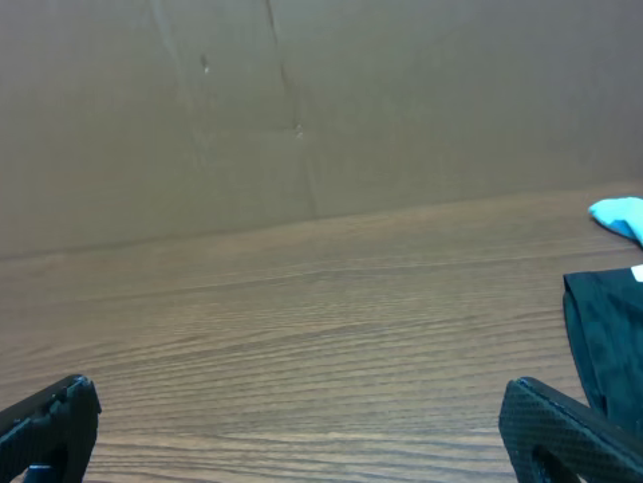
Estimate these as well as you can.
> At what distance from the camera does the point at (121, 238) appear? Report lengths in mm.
700 millimetres
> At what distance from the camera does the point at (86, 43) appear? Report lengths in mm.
557 millimetres
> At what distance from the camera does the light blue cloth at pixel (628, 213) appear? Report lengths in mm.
460 millimetres
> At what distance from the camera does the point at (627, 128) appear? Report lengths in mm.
545 millimetres
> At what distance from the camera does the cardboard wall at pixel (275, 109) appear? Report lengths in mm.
576 millimetres
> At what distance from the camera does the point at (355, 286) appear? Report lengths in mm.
467 millimetres
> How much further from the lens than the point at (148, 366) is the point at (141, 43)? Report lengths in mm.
144 millimetres
